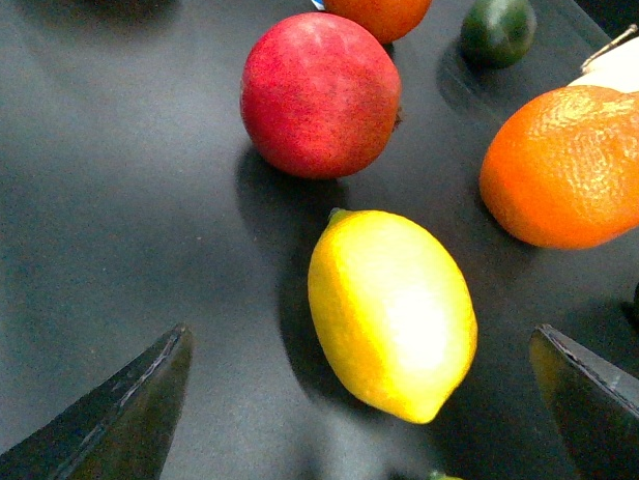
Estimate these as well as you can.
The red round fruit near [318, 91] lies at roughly 167 millimeters from the camera.
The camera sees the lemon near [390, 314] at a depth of 140 millimeters.
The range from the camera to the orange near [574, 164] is 205 millimeters.
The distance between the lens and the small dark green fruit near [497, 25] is 315 millimeters.
